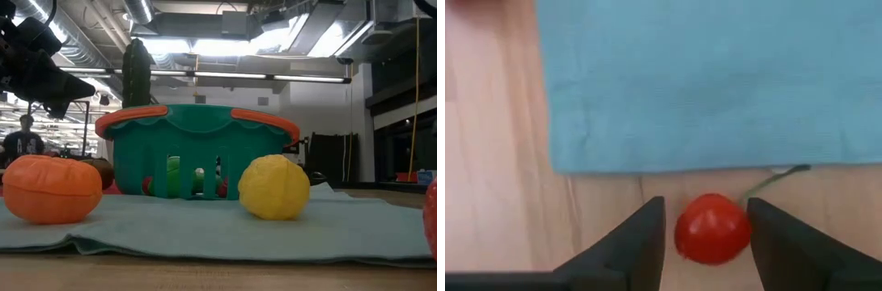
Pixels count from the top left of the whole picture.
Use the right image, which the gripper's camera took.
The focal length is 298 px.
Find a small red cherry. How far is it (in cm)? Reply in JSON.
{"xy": [711, 227], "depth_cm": 9.8}
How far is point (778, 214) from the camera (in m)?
0.091
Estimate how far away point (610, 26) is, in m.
0.112
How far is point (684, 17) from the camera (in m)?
0.108
